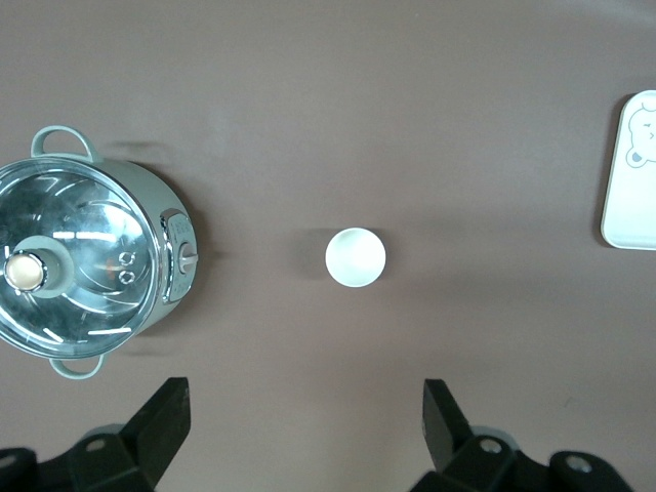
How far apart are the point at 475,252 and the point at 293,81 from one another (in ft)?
1.189

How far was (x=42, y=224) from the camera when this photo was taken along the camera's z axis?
0.506 m

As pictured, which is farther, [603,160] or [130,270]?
[603,160]

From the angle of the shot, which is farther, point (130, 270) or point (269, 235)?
point (269, 235)

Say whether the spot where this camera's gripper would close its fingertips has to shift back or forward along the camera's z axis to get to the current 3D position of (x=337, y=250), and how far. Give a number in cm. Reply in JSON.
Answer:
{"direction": "forward", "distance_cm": 35.4}

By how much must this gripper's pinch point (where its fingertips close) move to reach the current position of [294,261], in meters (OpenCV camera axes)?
(-0.045, -0.045, 0.434)

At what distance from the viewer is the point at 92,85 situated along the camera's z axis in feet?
1.834

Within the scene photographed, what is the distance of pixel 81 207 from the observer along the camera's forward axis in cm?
53.0

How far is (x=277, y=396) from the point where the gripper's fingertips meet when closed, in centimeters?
50.5

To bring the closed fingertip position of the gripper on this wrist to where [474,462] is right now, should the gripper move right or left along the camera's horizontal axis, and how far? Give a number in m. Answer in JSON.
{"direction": "right", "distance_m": 0.046}

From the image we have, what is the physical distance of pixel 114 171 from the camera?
466 mm

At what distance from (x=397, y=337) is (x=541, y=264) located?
0.802ft

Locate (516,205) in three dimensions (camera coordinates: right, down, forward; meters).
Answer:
(0.272, -0.066, 0.583)

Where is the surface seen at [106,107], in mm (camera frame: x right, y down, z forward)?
(-322, -205, 563)

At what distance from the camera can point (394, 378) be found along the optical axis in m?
0.627

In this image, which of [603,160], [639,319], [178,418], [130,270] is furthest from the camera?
[639,319]

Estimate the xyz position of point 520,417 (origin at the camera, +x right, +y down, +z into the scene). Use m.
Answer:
(0.305, 0.270, 0.636)

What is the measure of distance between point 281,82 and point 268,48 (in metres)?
0.049

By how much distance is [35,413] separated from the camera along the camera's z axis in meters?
0.641

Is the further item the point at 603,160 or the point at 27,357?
the point at 27,357

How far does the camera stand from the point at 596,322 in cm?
61.0

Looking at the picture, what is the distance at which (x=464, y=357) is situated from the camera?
0.620 meters

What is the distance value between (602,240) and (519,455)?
0.604 meters

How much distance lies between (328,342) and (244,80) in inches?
15.96

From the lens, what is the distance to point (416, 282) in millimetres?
602

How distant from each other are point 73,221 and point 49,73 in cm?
22.0

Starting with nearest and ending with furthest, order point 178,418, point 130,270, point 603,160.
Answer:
point 178,418
point 130,270
point 603,160
